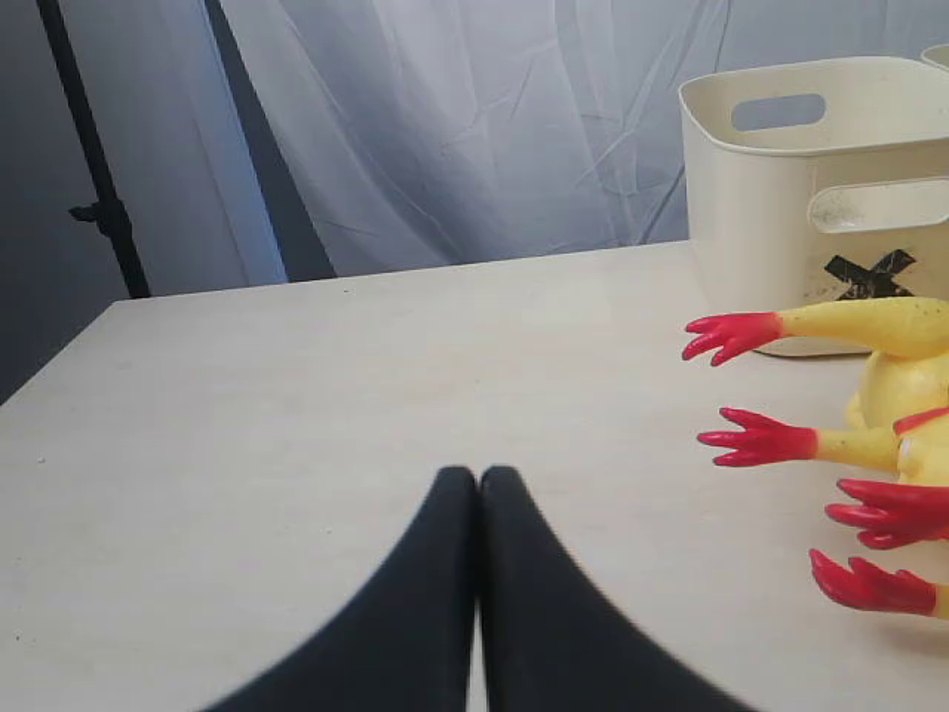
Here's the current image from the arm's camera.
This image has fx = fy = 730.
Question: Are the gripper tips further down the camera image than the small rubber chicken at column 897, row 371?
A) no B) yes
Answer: B)

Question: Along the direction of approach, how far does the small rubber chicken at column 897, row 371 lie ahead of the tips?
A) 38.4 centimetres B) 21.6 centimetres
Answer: B)

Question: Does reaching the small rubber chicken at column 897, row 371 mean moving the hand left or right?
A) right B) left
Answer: A)

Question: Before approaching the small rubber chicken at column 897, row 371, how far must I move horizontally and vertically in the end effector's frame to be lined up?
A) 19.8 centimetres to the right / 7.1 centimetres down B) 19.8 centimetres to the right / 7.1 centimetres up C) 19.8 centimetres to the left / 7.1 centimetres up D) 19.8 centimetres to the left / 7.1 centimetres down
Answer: A)

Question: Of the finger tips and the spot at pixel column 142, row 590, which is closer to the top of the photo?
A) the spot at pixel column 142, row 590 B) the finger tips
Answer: B)

